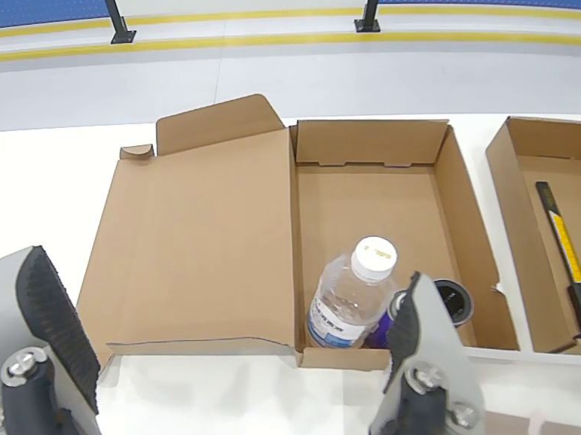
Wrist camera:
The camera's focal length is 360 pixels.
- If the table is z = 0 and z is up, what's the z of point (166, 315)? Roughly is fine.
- It's 3 centimetres up.
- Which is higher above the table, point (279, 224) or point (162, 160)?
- It's point (279, 224).
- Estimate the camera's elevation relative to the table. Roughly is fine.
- The camera is at 42 centimetres.
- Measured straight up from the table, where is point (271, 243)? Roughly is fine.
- It's 6 centimetres up.
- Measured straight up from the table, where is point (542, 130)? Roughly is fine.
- It's 4 centimetres up.
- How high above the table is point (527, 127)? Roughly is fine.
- It's 5 centimetres up.
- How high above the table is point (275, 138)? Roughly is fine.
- It's 6 centimetres up.
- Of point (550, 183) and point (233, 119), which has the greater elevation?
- Point (233, 119) is higher.
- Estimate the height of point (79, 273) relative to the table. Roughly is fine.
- Its height is 0 centimetres.
